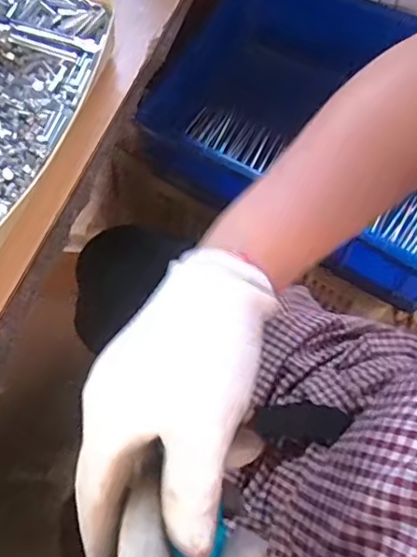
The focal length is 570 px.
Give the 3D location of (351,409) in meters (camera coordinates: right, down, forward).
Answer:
(0.100, 0.094, 0.453)

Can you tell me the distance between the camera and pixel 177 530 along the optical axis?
246 mm

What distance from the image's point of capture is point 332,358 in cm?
51.4

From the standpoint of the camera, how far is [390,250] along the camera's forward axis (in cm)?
63.4

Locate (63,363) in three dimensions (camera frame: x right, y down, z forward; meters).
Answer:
(-0.236, 0.132, 0.903)

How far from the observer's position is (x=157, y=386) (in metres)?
0.255

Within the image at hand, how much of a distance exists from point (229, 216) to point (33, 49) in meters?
0.248

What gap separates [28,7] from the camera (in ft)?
1.478

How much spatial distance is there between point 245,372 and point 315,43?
2.296 feet

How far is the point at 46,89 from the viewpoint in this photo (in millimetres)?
413

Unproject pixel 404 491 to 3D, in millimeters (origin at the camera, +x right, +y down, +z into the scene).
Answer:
(75, 83, 252)

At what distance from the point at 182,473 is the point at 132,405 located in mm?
35

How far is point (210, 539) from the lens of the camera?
0.248 metres

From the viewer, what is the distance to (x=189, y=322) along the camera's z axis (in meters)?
0.258

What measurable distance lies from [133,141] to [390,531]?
0.679 meters

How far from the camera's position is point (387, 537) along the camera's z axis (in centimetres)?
25.9
